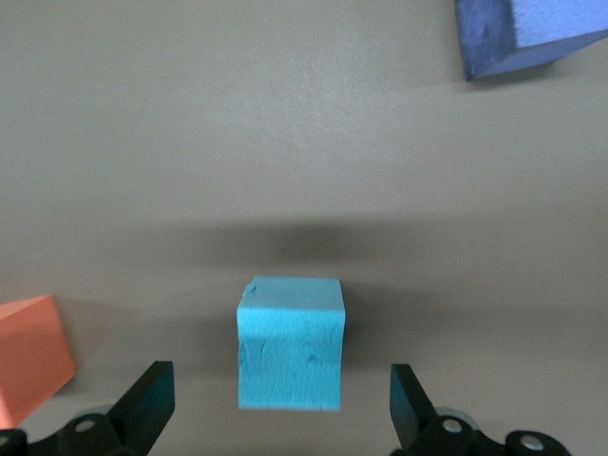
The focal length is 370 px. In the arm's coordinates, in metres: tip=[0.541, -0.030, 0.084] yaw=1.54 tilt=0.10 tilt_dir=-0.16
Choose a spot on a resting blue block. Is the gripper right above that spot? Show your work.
Resting blue block: pixel (290, 318)
Spot straight below the gripper: (288, 336)
Gap right in the image ≈ 0.002 m
Gap up in the image ≈ 0.010 m
Image right, in the arm's axes = (cos(yaw), sin(yaw)) = (cos(1.54), sin(1.54)) = (0.031, 1.000)
Image up, in the arm's axes = (-sin(yaw), cos(yaw)) = (-1.000, 0.031)
Move = gap right × image right + gap up × image up = 0.002 × (0.031, 1.000) + 0.010 × (-1.000, 0.031) = (-0.010, 0.002) m
Goal = tip + move = (0.541, -0.030) + (-0.010, 0.002) = (0.531, -0.028) m
Length of the move = √((-0.010)² + 0.002²) = 0.010 m
Lined up (within 0.02 m)? 0.010 < 0.02, so yes
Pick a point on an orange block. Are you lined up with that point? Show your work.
Orange block: pixel (36, 361)
Spot straight below the gripper: (288, 336)
Gap right in the image ≈ -0.164 m
Gap up in the image ≈ -0.030 m
Image right, in the arm's axes = (cos(yaw), sin(yaw)) = (cos(1.54), sin(1.54)) = (0.031, 1.000)
Image up, in the arm's axes = (-sin(yaw), cos(yaw)) = (-1.000, 0.031)
Move = gap right × image right + gap up × image up = -0.164 × (0.031, 1.000) + (-0.030) × (-1.000, 0.031) = (0.025, -0.165) m
Goal = tip + move = (0.541, -0.030) + (0.025, -0.165) = (0.566, -0.195) m
Length of the move = √(0.025² + (-0.165)²) = 0.167 m
Lined up (within 0.02 m)? 0.167 ≥ 0.02, so no
